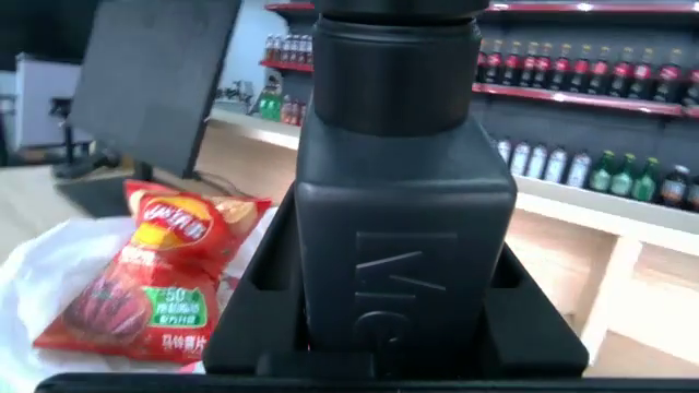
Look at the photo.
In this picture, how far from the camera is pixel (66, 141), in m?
around 1.044 m
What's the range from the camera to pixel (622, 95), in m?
around 1.699 m
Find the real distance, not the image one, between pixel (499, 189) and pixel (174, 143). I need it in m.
around 0.571 m
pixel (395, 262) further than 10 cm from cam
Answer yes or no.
no
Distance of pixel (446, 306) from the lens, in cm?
around 7.3 cm
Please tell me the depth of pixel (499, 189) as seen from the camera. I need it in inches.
around 2.4 in
